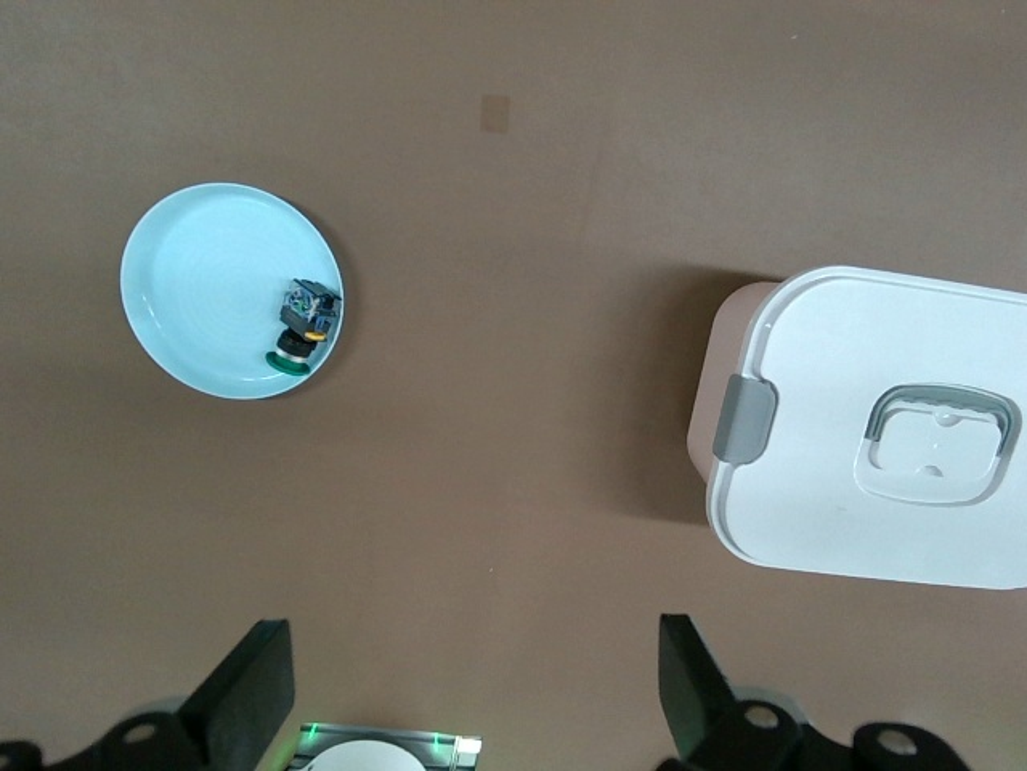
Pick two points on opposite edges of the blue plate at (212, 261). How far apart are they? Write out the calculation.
Physical size ~ 18.3 cm
Opposite edges: (158, 364), (304, 219)
Apparent size = sqrt((304 - 158)**2 + (364 - 219)**2) = 206 px
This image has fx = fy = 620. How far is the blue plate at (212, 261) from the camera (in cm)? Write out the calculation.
Distance from the camera = focal length * physical size / apparent size = 620 * 18.3 / 206 = 55.1 cm
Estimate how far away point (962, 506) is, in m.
0.488
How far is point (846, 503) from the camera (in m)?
0.477
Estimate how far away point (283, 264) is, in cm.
54.4
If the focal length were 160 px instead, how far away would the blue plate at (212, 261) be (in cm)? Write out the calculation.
Distance from the camera = focal length * physical size / apparent size = 160 * 18.3 / 206 = 14.2 cm
